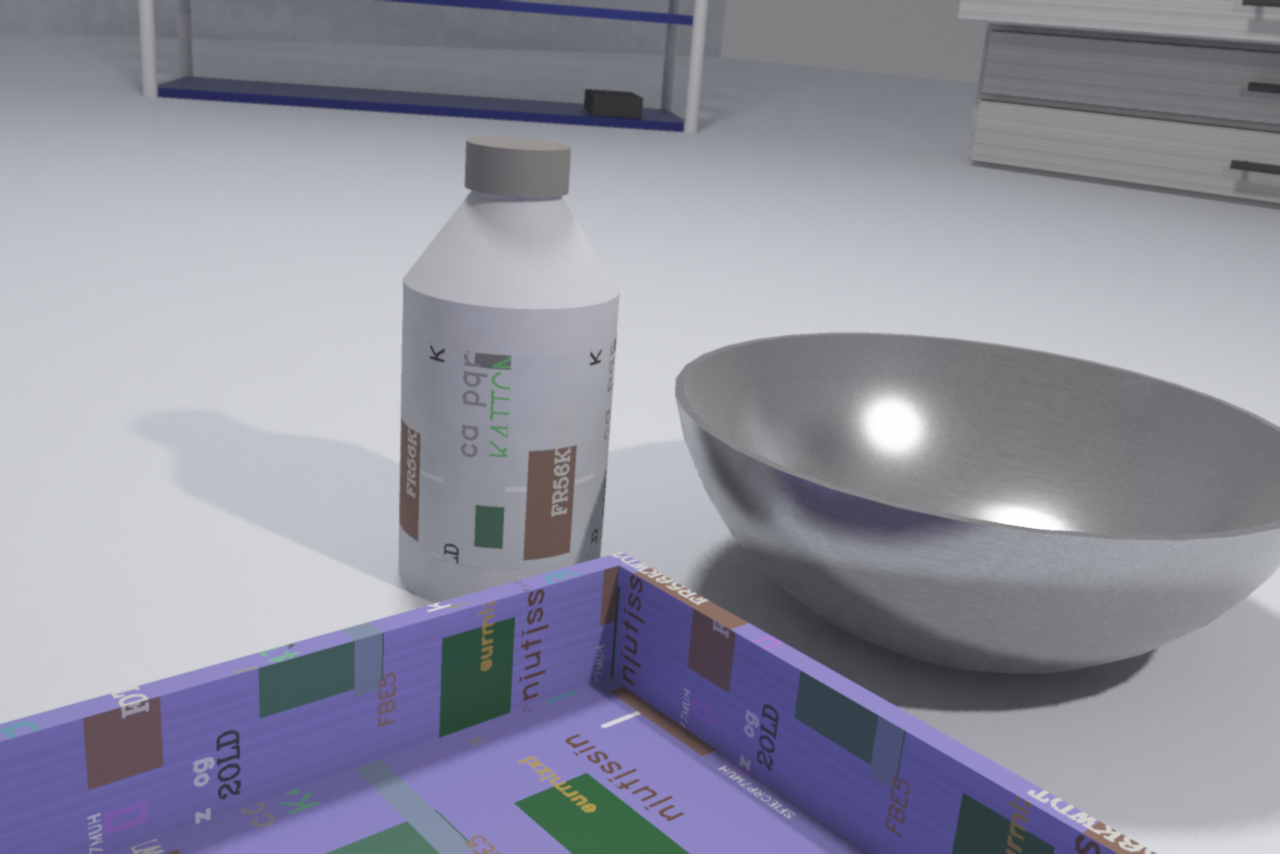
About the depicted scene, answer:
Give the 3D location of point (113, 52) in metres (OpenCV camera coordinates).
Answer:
(-1.108, -0.788, 2.637)

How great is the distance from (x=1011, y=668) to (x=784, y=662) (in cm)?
8.8

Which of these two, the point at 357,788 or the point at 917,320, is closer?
the point at 357,788

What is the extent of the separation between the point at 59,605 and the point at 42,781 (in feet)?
0.421

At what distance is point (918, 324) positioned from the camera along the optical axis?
780 millimetres

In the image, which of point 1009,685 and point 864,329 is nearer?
point 1009,685

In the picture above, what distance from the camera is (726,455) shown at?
0.335 m

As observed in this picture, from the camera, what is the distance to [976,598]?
0.306 m

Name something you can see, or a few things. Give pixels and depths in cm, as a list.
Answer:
- bottle (505, 381): 34.8 cm

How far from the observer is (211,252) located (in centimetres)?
82.1

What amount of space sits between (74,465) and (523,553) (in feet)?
0.639

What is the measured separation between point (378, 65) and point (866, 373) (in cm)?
268.3

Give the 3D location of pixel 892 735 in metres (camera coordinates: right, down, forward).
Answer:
(0.053, 0.064, 0.262)

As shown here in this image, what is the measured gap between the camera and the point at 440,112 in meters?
1.844

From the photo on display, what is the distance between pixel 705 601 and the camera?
1.013 feet

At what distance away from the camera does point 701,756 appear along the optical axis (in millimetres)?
303

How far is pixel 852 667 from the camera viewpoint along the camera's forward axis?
35.7 cm

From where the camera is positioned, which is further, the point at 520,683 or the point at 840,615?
the point at 840,615
